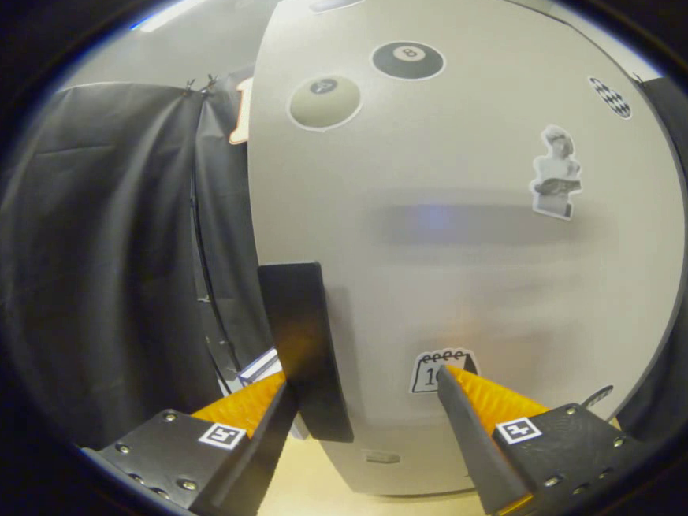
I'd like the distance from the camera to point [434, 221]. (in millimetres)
That's 107 mm.

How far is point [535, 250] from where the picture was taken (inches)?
Roughly 4.0 in from the viewpoint.

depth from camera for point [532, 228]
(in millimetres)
Looks like 99 mm.

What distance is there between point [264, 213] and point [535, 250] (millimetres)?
About 135 mm.

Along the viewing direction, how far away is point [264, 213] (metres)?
I'd say 0.122 m.

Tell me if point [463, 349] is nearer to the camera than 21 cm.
Yes

